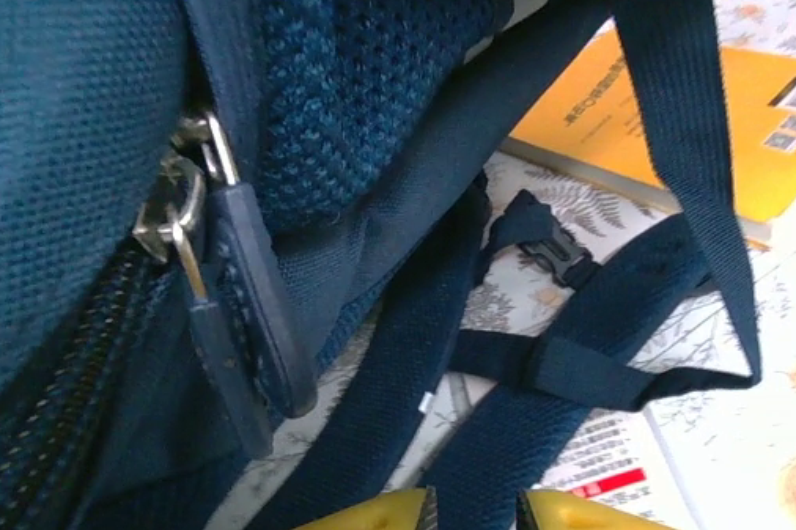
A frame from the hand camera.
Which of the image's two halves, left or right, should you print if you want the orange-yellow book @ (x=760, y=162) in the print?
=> Right
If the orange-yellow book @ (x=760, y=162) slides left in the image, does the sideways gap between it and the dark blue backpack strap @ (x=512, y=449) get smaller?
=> Yes
